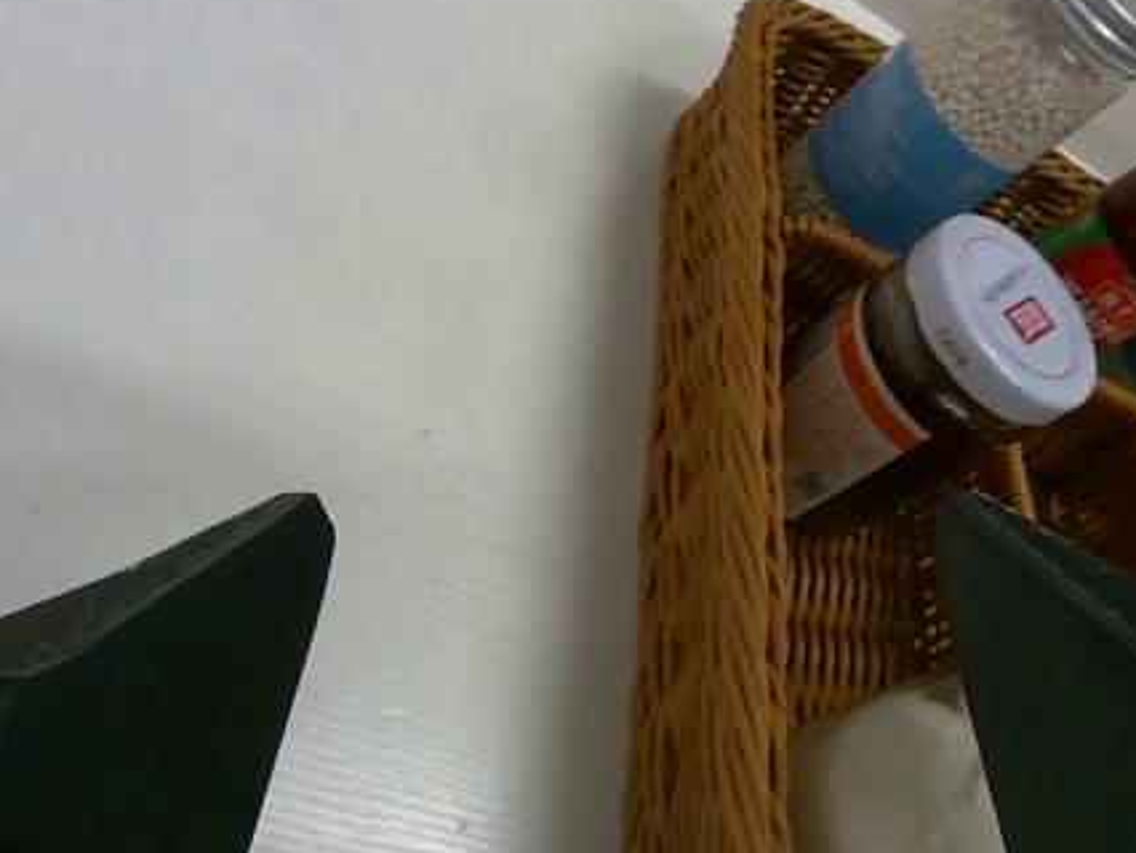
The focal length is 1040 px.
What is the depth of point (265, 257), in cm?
28.1
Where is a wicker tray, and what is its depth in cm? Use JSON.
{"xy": [772, 627], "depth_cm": 23.6}
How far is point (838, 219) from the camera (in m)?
0.357
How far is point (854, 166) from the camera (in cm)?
34.4
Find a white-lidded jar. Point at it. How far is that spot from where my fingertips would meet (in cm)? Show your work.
Where the fingertips would meet: pixel (627, 517), depth ≈ 14.9 cm
White-lidded jar: pixel (1068, 14), depth ≈ 28.7 cm
Ahead = object depth - fingertip depth = 28.7 - 14.9 = 13.8 cm
Right of the fingertips ≈ 11.8 cm
Down from the fingertips ≈ -12.4 cm
Straight-line distance = sqrt(ahead^2 + right^2 + down^2) = sqrt(13.8^2 + 11.8^2 + (-12.4)^2) = 22.0 cm
